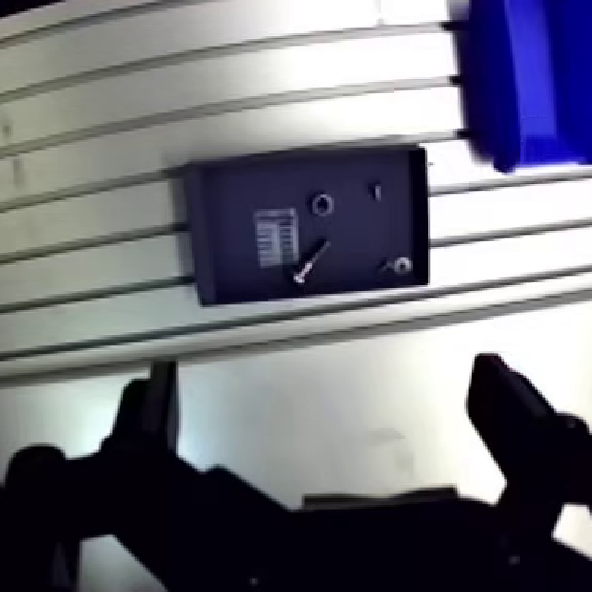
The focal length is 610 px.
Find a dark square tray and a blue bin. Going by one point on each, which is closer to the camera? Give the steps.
Dark square tray: pixel (225, 213), depth ≈ 53.2 cm
Blue bin: pixel (537, 81), depth ≈ 48.0 cm
Compare the depths: 48.0 < 53.2
Closer to the camera: blue bin
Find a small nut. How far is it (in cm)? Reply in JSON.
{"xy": [323, 205], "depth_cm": 52.4}
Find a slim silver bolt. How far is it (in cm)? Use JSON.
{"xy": [315, 260], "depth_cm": 53.7}
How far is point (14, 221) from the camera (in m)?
0.544
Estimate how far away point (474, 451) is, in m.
0.609
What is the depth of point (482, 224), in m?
0.533
